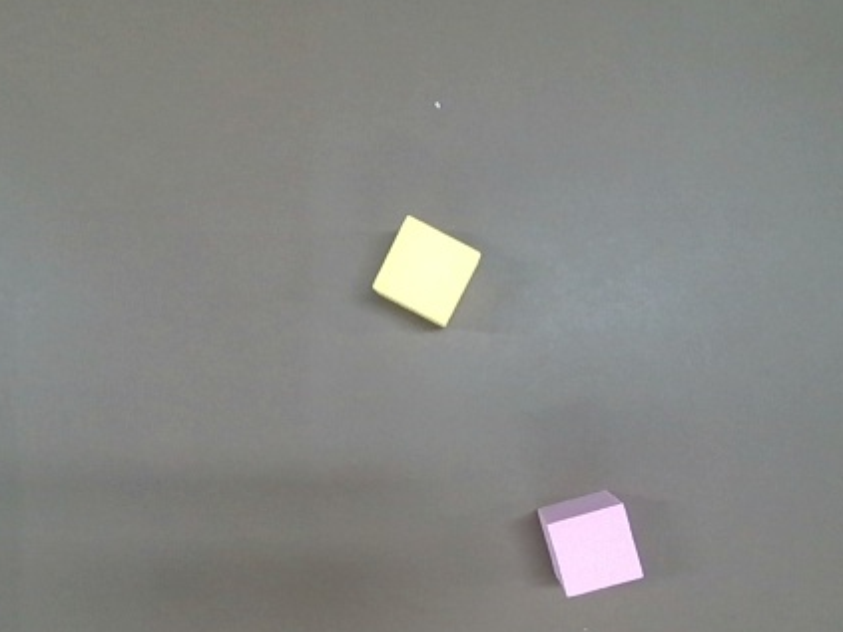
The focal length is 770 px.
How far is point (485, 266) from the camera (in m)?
0.628
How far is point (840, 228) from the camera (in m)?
0.611
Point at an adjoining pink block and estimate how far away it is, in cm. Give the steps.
Position in the image: (588, 533)
Edges: (550, 554), (631, 532)
Size in pixels = √((631 − 550)² + (554 − 532)²) = 84 px
Real size ≈ 6.3 cm
Depth = focal length × real size ÷ size in pixels = 770 × 6.3 ÷ 84 = 57.8 cm
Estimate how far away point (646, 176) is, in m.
0.615
